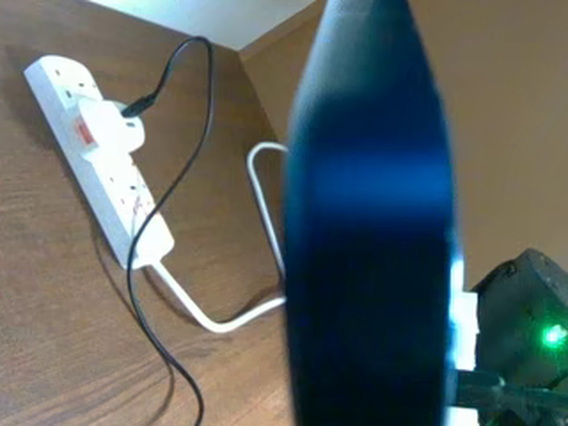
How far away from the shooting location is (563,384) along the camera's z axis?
25.0 centimetres

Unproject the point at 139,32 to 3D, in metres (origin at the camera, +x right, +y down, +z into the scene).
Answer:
(-0.179, -0.228, 0.784)

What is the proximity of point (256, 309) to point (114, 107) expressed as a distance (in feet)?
0.929

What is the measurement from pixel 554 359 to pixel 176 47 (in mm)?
727

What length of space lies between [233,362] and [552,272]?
436 mm

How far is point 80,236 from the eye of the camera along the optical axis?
0.538 meters

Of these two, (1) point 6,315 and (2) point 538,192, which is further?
(2) point 538,192

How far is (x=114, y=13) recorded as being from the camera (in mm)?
753

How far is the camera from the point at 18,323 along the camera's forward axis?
448 millimetres

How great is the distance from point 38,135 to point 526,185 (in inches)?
24.20

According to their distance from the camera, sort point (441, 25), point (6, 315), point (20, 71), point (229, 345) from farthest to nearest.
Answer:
point (441, 25) → point (229, 345) → point (20, 71) → point (6, 315)

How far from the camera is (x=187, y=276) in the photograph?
2.093 ft

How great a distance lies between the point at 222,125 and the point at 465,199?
0.374 m

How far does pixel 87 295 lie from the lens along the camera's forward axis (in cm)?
51.4

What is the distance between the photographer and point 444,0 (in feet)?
2.797

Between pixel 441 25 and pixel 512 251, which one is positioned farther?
pixel 441 25

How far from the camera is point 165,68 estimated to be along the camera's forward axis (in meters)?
0.763

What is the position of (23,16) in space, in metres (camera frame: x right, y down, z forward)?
(-0.247, -0.188, 0.613)

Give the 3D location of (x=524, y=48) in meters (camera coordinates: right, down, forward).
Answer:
(0.343, -0.236, 0.794)

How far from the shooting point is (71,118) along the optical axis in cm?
54.6

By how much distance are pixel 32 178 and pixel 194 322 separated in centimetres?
20.3

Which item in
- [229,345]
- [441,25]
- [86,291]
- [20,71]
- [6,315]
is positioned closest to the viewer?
[6,315]

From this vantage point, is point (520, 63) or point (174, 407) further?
point (520, 63)
